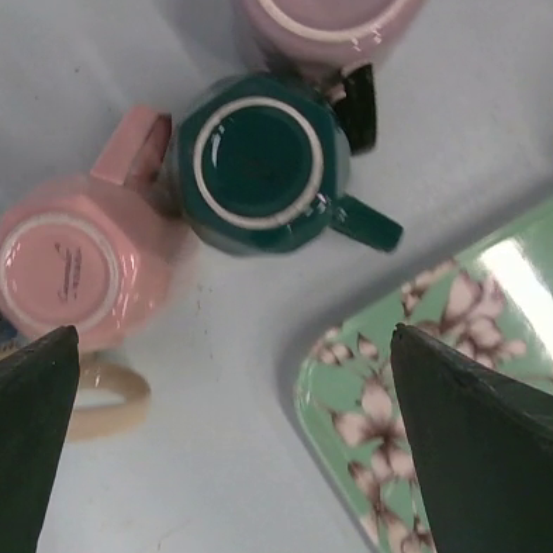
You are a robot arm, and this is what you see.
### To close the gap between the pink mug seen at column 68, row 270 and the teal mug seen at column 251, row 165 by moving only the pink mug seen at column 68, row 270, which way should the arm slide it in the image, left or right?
right

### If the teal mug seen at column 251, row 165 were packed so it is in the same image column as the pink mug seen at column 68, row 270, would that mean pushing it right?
no

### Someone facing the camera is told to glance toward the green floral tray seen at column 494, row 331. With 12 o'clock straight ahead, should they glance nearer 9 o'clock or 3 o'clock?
9 o'clock

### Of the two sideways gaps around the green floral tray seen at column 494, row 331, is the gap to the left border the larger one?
yes

